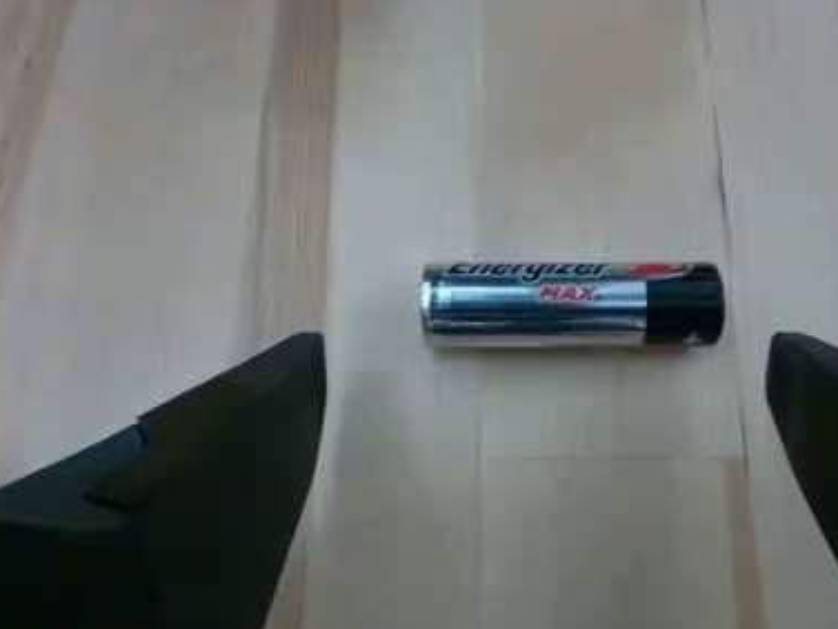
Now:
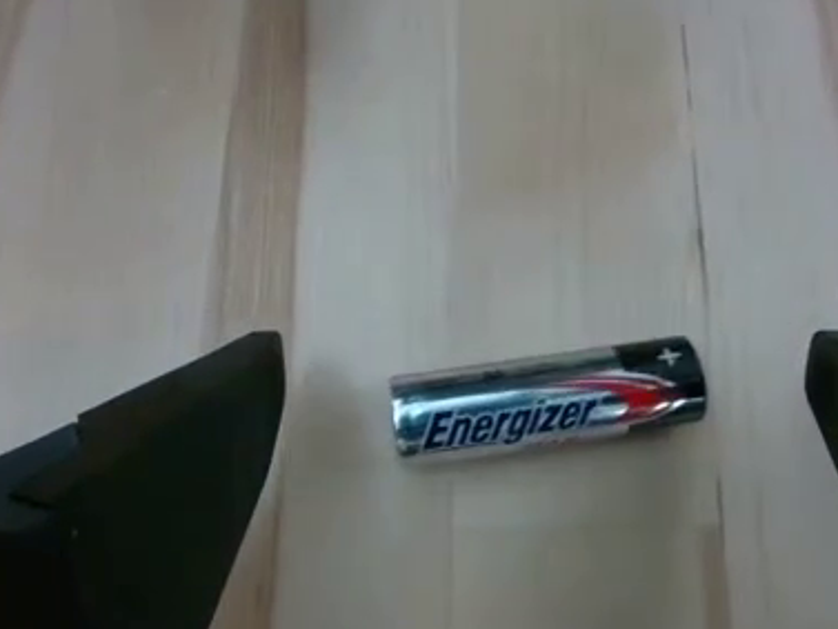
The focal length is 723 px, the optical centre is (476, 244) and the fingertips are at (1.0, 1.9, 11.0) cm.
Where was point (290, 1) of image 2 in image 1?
out of view
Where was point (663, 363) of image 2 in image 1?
[684, 285]
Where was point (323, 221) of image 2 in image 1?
[355, 168]
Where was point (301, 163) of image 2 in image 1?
[334, 121]
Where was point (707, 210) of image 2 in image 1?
[728, 158]
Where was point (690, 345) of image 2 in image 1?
[712, 270]
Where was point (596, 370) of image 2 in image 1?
[618, 281]
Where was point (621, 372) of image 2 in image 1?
[642, 287]
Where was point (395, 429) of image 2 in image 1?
[424, 308]
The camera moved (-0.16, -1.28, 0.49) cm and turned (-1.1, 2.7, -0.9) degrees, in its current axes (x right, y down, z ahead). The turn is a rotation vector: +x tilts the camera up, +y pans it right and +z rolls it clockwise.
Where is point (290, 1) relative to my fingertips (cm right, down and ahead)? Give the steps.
Match in image 1: out of view, so can't triangulate
Estimated depth ~ 14.9 cm
Right of the camera = (x - centre x) * depth / focal length = (290 - 476) * 14.9 / 723 = -3.8 cm
Down from the camera = (y - centre y) * depth / focal length = (1 - 244) * 14.9 / 723 = -5.0 cm
From the fingertips = (right, down, depth) - fingertips = (-3.8, -5.0, 14.9) - (1.0, 1.9, 11.0) = (-4.8, -6.9, 3.9) cm
Would closing now pinch that exact spot? no
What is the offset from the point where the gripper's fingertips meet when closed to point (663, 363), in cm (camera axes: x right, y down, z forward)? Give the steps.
Match in image 1: (684, 285)
Lens distortion: small
Corrected for the turn = (684, 285) rotated by (1.1, -2.7, 0.9) degrees = (647, 274)
Shift in y = 274 - 363 = -89 px
Pixels from centre = 274 - 244 = 30 px
Depth = (focal length * move down - pixels from centre * move ahead) / shift = (723 * (-1.28) - 30 * 0.49) / (-89) = (-925.44 - 14.7) / (-89) = -940.14 / (-89) = 10.6 cm
Right of the camera = (x - centre x) * depth / focal length = (663 - 476) * 10.6 / 723 = 2.7 cm
Down from the camera = (y - centre y) * depth / focal length = (363 - 244) * 10.6 / 723 = 1.7 cm
From the fingertips = (right, down, depth) - fingertips = (2.7, 1.7, 10.6) - (1.0, 1.9, 11.0) = (1.7, -0.2, -0.4) cm
Would closing now pinch that exact spot? yes
